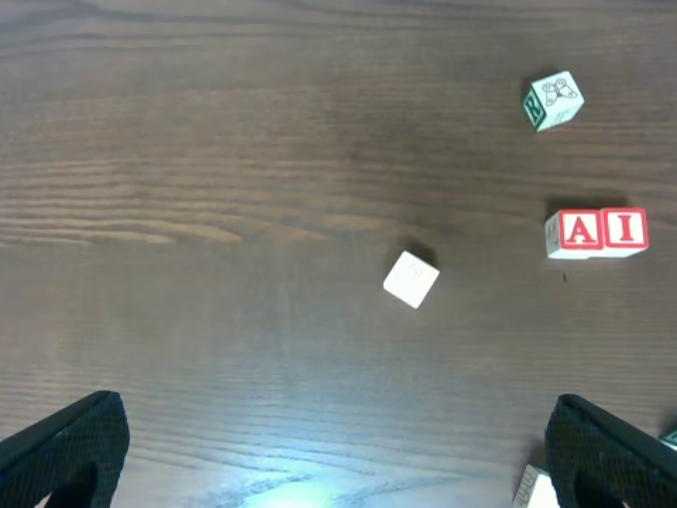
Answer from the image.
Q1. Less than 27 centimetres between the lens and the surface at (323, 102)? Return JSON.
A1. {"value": false}

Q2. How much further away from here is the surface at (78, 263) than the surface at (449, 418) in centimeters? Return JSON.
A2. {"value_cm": 5.5}

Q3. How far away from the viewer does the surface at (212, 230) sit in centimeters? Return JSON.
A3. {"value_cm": 38.8}

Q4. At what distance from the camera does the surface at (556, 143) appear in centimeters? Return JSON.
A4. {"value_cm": 37.5}

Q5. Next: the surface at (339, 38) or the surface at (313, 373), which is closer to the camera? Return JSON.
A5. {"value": "surface at (313, 373)"}

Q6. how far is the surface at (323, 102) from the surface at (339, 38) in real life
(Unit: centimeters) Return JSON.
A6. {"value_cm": 6.5}

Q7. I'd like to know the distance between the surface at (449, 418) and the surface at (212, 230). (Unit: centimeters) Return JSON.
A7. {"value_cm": 24.1}

